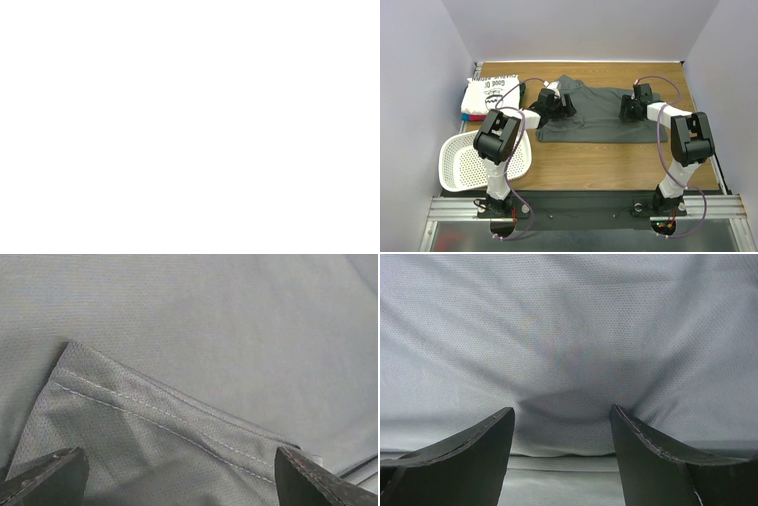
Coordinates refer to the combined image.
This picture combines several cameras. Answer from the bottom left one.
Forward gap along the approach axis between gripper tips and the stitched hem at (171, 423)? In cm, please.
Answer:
about 2.4 centimeters
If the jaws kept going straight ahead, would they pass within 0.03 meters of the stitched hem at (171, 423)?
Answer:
yep
